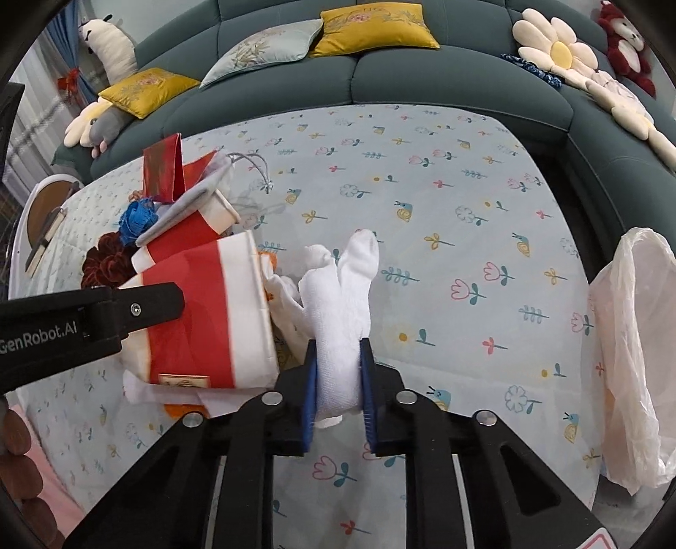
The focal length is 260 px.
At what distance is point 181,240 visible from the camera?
15.4cm

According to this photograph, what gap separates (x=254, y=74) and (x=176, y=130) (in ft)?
1.108

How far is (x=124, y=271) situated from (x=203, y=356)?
16.3 cm

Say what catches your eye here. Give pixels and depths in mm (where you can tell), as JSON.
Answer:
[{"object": "translucent white plastic bag", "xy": [633, 351]}, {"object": "white cloth", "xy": [342, 304], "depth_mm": 125}, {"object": "flower-printed bedspread", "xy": [443, 236], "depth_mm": 177}, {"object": "dark green sofa", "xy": [380, 81], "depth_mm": 539}]

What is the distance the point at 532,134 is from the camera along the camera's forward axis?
1.744ft

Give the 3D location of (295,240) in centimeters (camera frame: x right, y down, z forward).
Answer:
(-3.4, -3.3, 19.5)

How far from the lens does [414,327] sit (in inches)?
5.89

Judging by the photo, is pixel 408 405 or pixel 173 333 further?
pixel 173 333

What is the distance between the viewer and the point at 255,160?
0.267 m

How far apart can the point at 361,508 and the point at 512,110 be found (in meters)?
0.862

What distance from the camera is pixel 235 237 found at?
139 millimetres

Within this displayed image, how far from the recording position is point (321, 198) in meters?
0.214

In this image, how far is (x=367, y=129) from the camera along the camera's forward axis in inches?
10.45

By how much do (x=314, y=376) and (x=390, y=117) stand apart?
0.310 m

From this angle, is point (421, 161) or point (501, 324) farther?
point (421, 161)

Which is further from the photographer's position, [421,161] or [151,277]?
[421,161]

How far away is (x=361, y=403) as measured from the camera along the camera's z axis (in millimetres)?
99

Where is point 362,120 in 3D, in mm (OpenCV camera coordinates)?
(28, -202, 278)
